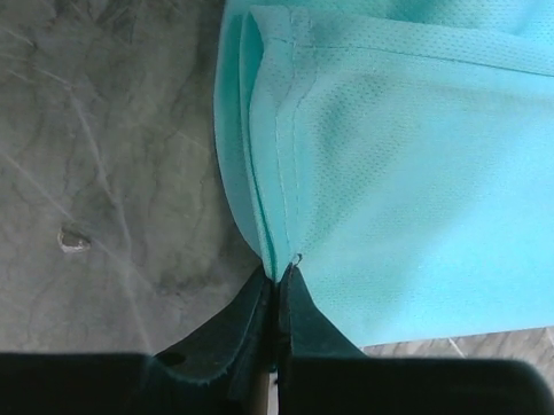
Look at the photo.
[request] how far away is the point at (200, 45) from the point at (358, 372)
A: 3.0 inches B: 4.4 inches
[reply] B
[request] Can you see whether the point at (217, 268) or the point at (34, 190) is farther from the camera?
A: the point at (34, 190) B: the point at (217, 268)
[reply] B
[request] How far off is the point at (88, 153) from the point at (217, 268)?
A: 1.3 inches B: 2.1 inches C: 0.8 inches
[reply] B
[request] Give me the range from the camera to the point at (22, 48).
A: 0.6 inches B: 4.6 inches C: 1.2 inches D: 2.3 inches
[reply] B
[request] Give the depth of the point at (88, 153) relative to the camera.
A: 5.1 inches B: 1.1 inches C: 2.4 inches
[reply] A
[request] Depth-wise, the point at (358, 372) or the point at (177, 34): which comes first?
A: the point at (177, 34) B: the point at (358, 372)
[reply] B
